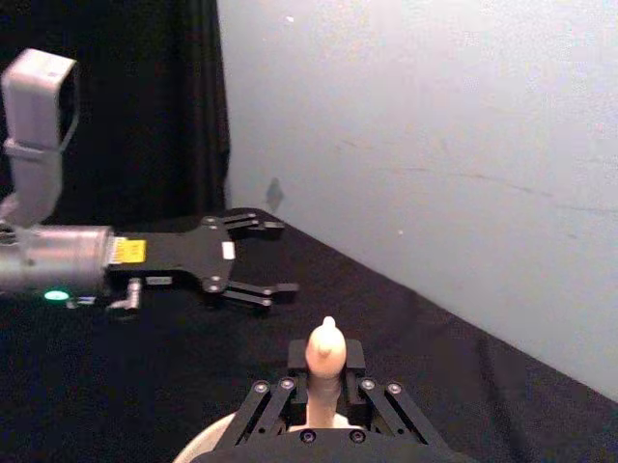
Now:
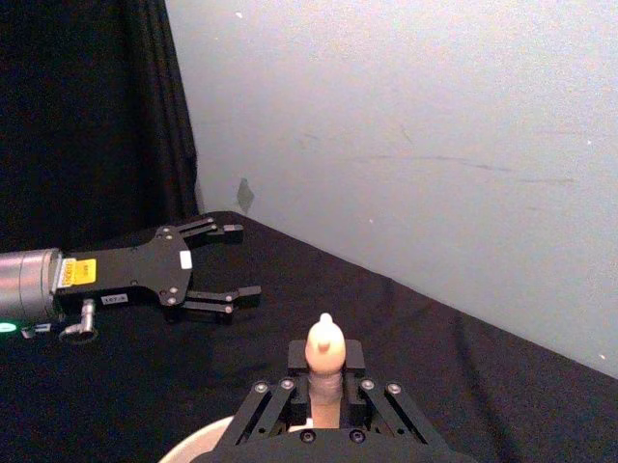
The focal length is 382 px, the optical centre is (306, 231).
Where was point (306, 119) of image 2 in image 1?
[346, 125]
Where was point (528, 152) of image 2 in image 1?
[572, 179]
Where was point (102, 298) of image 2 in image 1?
[147, 278]
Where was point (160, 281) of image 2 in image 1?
[203, 268]
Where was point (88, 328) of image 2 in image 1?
[134, 305]
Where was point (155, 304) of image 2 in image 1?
[196, 289]
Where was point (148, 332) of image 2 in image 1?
[175, 317]
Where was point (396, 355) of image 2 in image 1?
[418, 366]
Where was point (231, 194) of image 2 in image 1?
[260, 192]
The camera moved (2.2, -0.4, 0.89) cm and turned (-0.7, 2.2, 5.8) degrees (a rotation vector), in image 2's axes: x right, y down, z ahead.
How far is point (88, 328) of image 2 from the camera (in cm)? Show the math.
Same point in image 1: (134, 305)
Lens distortion: small
Corrected for the turn = (134, 305) rotated by (0.7, -2.2, -5.8) degrees = (125, 319)
Shift in x = 125 - 88 = 37 px
Pixels from centre = 125 - 306 = -181 px
Depth = (focal length * move right - pixels from centre * move ahead) / shift = (382 * 2.2 - (-181) * 0.89) / 37 = (840.4 - (-161.09)) / 37 = 1001.49 / 37 = 27.1 cm
